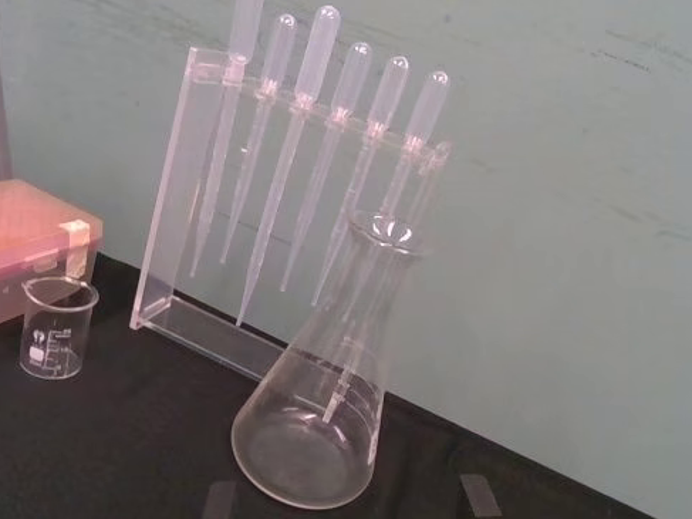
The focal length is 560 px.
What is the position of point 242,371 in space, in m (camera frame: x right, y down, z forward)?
(-0.071, 0.077, 0.375)

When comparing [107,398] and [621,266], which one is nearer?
[107,398]

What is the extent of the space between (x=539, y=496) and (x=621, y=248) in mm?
318

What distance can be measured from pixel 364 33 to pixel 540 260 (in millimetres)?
308

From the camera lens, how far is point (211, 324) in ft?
1.343

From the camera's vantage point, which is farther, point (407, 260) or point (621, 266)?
point (621, 266)

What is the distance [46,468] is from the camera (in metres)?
0.255

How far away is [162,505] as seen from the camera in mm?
260

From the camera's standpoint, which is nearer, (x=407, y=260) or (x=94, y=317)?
(x=407, y=260)

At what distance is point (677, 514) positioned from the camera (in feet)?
2.116

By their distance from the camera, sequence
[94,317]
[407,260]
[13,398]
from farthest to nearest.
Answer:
[94,317], [13,398], [407,260]

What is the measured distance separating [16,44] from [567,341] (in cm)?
78.8

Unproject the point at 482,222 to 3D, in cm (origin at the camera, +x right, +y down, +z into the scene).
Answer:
(14.8, -4.0, 62.6)

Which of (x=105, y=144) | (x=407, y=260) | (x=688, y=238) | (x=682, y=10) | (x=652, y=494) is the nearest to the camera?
(x=407, y=260)

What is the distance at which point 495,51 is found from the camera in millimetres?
584

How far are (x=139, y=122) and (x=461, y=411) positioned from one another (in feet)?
1.788

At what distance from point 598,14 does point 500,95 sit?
0.355 ft

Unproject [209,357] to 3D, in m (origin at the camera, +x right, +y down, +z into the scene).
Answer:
(-0.094, 0.068, 0.379)

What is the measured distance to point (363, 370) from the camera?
0.298m

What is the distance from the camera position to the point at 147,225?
2.473 ft

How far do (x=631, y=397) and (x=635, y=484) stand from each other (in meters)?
0.112

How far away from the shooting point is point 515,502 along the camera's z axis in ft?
1.173

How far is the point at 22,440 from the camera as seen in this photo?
0.265 m
